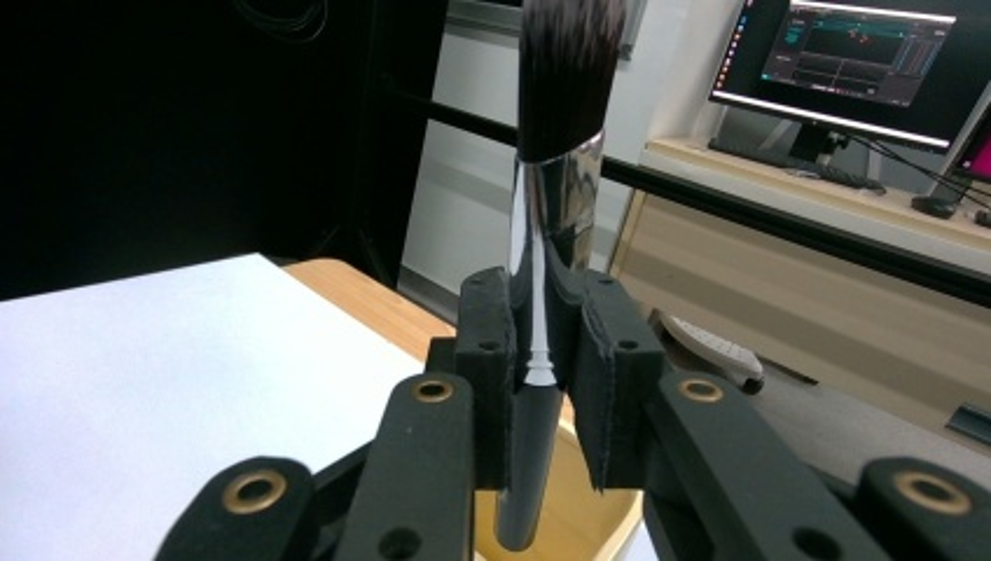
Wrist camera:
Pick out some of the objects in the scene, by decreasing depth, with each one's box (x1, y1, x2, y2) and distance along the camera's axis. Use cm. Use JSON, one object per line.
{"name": "black keyboard", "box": [708, 138, 886, 194], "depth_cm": 135.1}
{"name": "black computer monitor", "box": [711, 0, 991, 159], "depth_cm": 126.3}
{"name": "black computer monitor", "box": [954, 108, 991, 182], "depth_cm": 123.8}
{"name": "black computer mouse", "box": [912, 196, 956, 220], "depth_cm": 106.9}
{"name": "white paper sheet", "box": [0, 255, 421, 561], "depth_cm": 31.8}
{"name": "yellow container", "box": [474, 421, 640, 561], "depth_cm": 21.8}

